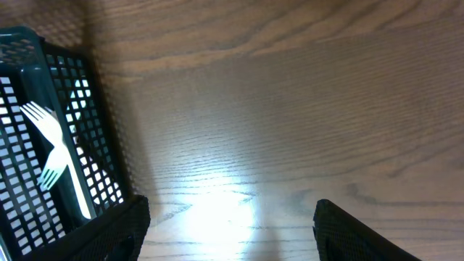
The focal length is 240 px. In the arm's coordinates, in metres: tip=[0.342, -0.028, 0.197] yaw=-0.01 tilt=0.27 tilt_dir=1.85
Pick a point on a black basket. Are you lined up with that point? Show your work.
Black basket: at (47, 77)
Spot straight below the gripper: (243, 129)
Gap right in the image: about -0.186 m
Gap up in the image: about 0.062 m
Image right, in the arm's axes = (cos(yaw), sin(yaw)) = (cos(-0.01), sin(-0.01)) = (1.000, -0.010)
Image up, in the arm's axes = (-sin(yaw), cos(yaw)) = (0.010, 1.000)
Move = gap right * image right + gap up * image up = -0.186 * (1.000, -0.010) + 0.062 * (0.010, 1.000) = (-0.185, 0.064) m
New position = tip + move = (0.342, -0.028) + (-0.185, 0.064) = (0.157, 0.036) m
Length of the move = sqrt((-0.185)^2 + 0.064^2) = 0.196 m
Lined up (within 0.02 m)? 0.196 >= 0.02, so no
